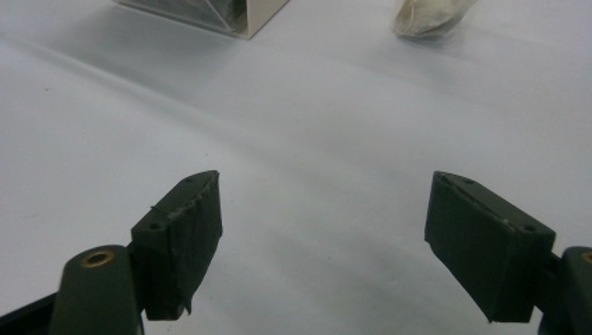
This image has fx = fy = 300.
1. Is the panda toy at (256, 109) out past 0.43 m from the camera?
I'd need a view that shows the panda toy, and this one doesn't.
